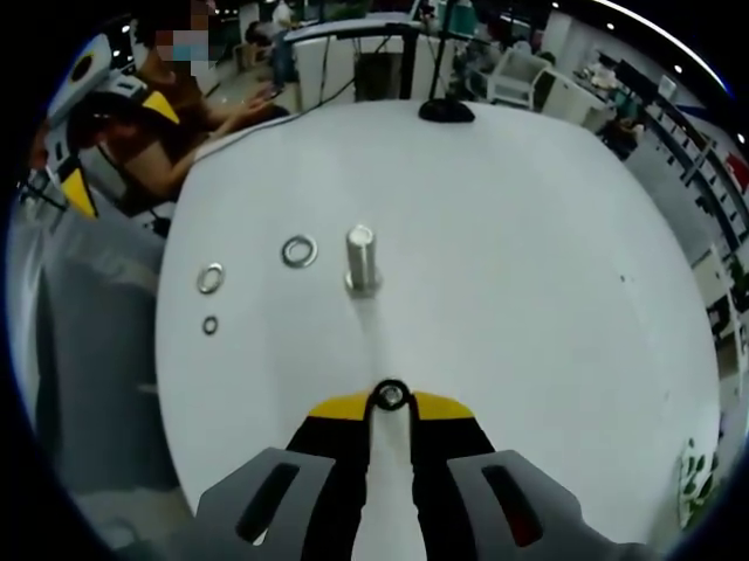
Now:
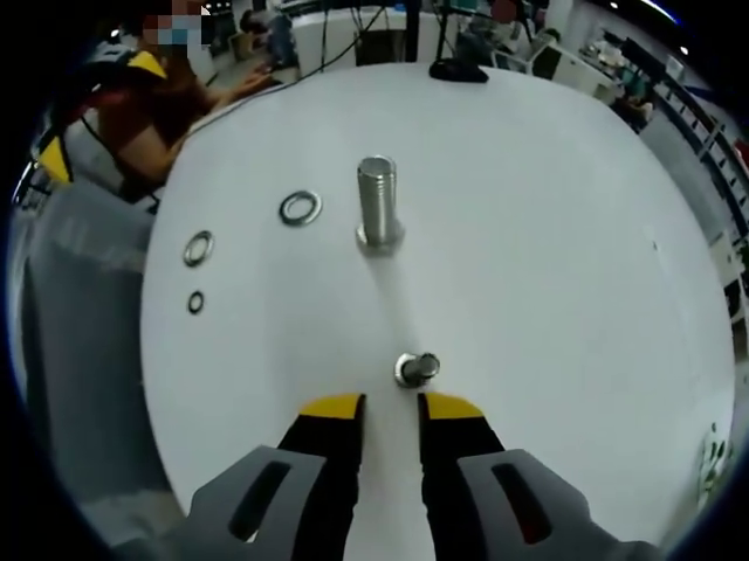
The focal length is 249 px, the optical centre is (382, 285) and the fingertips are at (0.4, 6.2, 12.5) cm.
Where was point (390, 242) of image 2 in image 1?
[372, 286]
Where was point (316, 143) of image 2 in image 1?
[313, 188]
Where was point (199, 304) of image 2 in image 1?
[213, 327]
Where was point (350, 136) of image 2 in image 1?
[344, 181]
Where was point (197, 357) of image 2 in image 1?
[210, 372]
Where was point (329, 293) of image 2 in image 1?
[322, 327]
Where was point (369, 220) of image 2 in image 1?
[355, 272]
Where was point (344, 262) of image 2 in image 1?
[334, 302]
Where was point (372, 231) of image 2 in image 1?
[358, 279]
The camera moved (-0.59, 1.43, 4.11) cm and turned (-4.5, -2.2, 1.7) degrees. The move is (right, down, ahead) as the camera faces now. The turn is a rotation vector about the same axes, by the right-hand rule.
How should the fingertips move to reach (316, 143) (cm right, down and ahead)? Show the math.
In image 1: (313, 188)
Lens distortion: too large to triangulate
Depth by eye ≈ 21.9 cm
Right of the camera ≈ -6.8 cm
Down from the camera ≈ -14.7 cm
From the fingertips = (right, down, depth) − fingertips = (-6.8, -14.7, 21.9) − (0.4, 6.2, 12.5) = (-7.2, -20.9, 9.4) cm
Is that point where the fingertips would close? no
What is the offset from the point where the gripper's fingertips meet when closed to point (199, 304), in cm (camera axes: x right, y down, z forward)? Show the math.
In image 1: (213, 327)
Lens distortion: too large to triangulate
Depth by eye ≈ 15.5 cm
Right of the camera ≈ -14.3 cm
Down from the camera ≈ 1.4 cm
From the fingertips = (right, down, depth) − fingertips = (-14.3, 1.4, 15.5) − (0.4, 6.2, 12.5) = (-14.7, -4.8, 3.0) cm
Is that point where the fingertips would close? no
